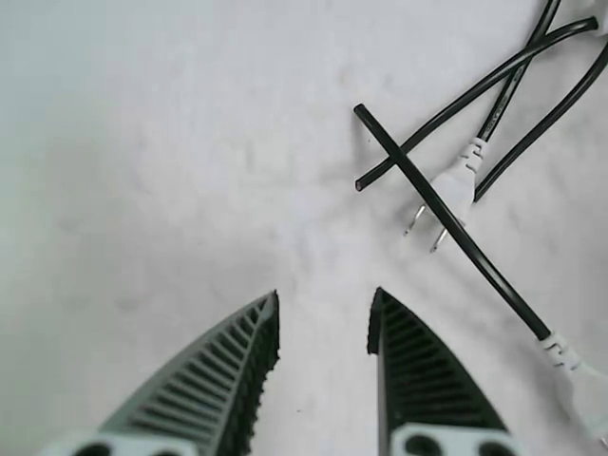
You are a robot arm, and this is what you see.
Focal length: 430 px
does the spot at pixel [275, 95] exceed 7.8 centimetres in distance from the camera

yes

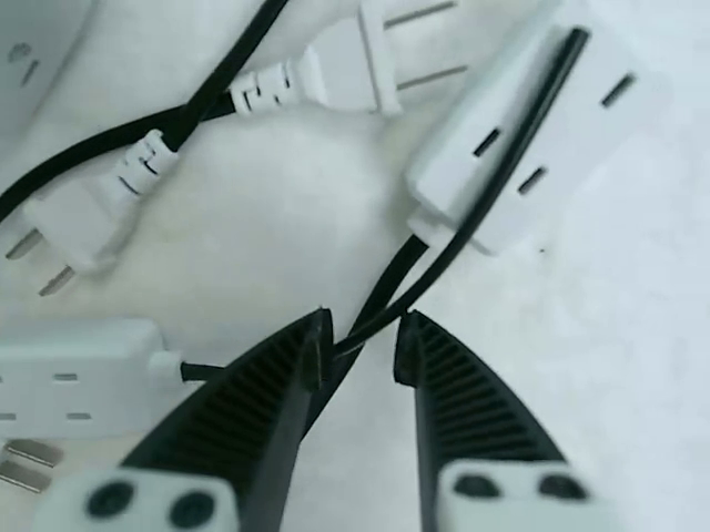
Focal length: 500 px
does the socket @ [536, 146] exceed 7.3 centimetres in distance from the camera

yes

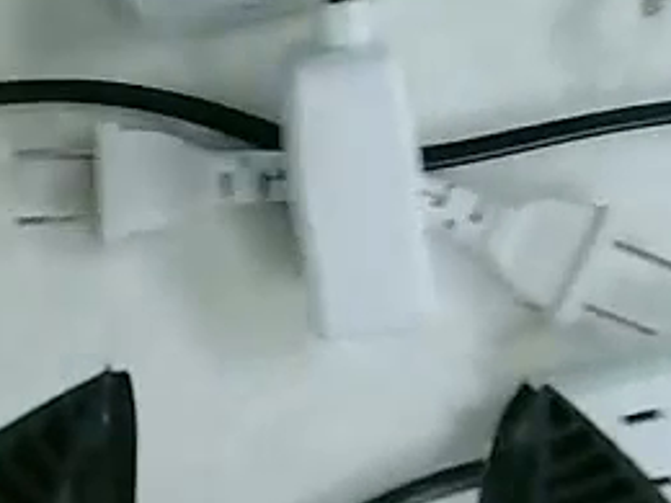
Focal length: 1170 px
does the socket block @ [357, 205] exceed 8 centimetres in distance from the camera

yes

